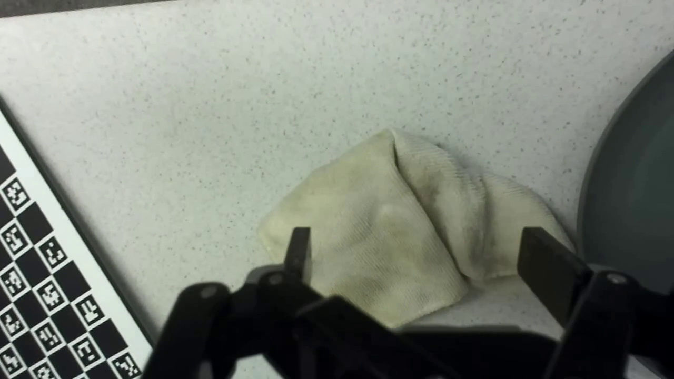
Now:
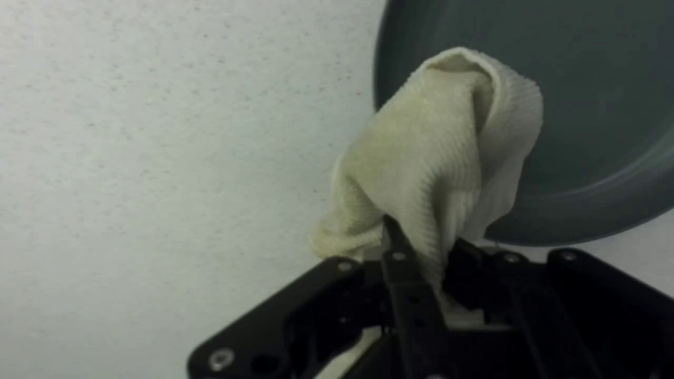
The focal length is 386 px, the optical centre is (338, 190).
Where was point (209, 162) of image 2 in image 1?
hidden
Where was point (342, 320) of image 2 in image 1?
on the gripper
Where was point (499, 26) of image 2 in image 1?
out of view
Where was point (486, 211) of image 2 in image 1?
moved
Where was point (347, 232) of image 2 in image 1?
moved
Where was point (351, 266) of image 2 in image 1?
on the gripper
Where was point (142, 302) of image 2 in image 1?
out of view
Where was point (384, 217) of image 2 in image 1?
moved
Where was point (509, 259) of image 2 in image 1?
on the gripper
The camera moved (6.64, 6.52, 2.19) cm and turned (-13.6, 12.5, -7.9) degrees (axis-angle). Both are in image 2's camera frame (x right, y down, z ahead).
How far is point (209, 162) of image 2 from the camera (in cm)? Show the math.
Match in image 1: hidden, so can't triangulate
Depth by eye ≈ 31.2 cm
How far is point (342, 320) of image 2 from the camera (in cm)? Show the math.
Match in image 1: it moves with the camera, so can't triangulate
Depth by eye ≈ 12.1 cm
